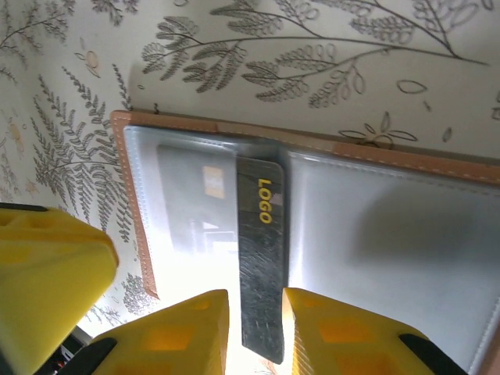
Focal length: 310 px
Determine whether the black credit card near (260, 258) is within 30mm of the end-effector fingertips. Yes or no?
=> Yes
